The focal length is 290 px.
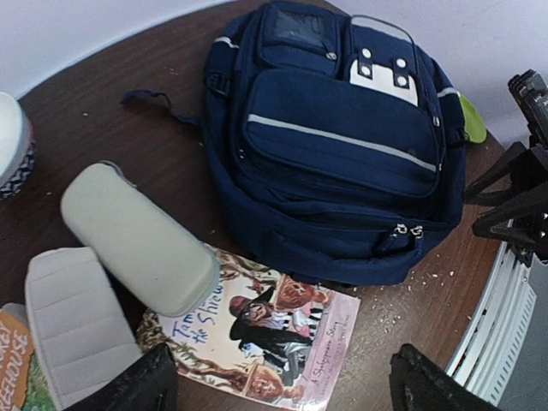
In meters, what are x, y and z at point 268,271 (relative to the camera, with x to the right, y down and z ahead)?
(-0.012, 0.056, 0.282)

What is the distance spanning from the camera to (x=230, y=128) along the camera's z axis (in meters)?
0.306

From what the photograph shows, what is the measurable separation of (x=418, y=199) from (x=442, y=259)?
0.115m

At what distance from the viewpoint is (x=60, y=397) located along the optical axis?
0.144m

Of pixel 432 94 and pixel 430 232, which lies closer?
pixel 430 232

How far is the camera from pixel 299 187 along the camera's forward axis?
0.280 meters

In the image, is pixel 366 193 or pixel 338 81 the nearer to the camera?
pixel 366 193

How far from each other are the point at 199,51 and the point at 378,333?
1.572ft

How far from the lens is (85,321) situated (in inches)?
7.16

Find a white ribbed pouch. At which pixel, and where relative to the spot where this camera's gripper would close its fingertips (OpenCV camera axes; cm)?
[73, 321], offset (-16.6, 3.2, 8.4)

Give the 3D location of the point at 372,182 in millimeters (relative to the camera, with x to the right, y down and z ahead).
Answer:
(94, -32, 283)

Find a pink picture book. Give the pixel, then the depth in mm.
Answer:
(274, 334), 260 mm

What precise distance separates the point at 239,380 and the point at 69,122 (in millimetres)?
384

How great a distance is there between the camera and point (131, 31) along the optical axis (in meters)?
0.411

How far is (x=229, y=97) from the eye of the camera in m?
0.336

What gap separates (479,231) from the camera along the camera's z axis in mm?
203

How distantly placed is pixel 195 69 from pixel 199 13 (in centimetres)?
19.5

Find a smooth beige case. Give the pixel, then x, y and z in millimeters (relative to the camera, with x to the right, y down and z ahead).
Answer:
[137, 240], at (-123, 22, 225)

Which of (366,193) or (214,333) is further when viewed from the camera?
(366,193)

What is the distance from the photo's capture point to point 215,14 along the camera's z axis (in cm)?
46.8
